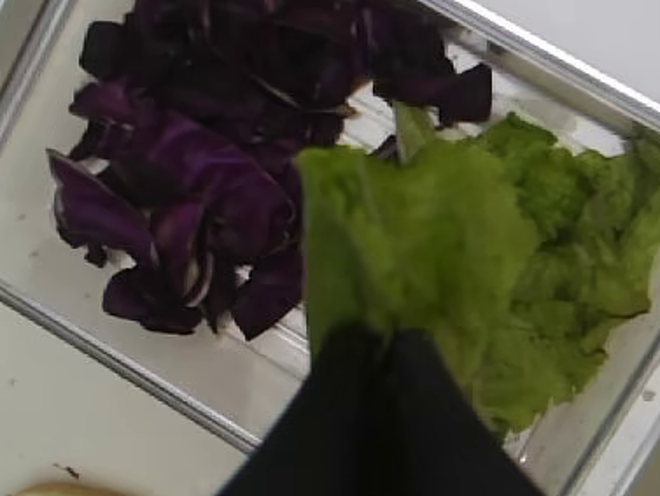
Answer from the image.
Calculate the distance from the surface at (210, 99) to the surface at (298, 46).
~3.3 cm

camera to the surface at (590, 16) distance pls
~25.3 cm

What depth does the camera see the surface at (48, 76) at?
~28.8 cm

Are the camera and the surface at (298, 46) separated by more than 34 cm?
no

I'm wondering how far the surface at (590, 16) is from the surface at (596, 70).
~1.7 cm

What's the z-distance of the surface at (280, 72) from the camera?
~24.7 cm

